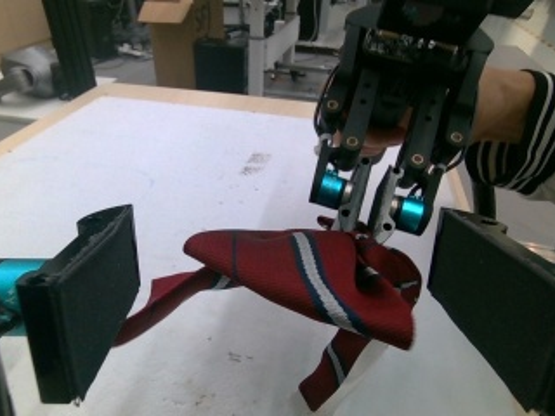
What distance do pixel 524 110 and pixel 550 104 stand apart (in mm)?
14

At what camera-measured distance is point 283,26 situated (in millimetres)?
2274

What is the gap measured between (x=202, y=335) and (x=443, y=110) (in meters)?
0.194

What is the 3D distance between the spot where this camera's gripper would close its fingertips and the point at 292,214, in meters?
0.246

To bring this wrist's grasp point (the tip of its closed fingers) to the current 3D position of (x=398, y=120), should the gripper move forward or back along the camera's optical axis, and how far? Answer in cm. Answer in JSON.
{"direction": "forward", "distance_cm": 8.6}

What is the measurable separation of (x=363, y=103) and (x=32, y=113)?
229.5 cm

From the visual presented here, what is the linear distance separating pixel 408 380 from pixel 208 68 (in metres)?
2.125

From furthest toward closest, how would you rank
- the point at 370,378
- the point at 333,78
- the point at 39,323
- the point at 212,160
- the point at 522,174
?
the point at 212,160 → the point at 522,174 → the point at 370,378 → the point at 333,78 → the point at 39,323

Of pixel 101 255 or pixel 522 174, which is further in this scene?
pixel 522 174

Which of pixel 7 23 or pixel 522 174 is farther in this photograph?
pixel 7 23

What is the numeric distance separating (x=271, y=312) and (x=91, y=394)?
12.3 centimetres

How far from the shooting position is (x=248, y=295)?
0.277 meters

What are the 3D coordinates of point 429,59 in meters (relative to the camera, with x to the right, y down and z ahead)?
(0.071, -0.070, 0.184)

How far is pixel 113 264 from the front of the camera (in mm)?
78

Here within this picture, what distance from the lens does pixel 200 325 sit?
25.4cm

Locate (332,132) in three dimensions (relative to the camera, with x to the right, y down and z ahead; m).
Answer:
(0.026, -0.036, 0.184)

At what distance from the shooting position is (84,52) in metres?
1.246

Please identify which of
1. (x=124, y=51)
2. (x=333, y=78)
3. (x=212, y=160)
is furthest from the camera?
(x=124, y=51)

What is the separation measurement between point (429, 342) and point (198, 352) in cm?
15.1

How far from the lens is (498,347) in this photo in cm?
7.7

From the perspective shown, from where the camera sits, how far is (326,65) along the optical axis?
8.925ft

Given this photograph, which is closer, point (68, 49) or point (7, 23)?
point (68, 49)

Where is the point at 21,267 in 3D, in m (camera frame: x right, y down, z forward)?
(-0.051, 0.012, 0.071)

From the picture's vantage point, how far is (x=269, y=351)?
0.242 metres

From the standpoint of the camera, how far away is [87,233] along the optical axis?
0.076 m

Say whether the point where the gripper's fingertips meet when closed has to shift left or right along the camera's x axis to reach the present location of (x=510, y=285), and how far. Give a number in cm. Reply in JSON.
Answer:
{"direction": "right", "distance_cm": 4.3}

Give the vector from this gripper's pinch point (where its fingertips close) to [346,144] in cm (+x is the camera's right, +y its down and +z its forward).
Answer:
(3.0, -3.6, 5.9)
